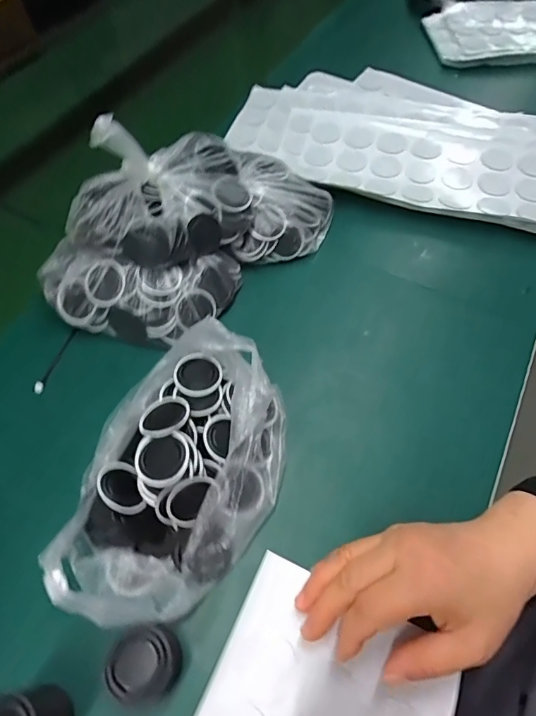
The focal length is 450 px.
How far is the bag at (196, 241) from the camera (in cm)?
40.7
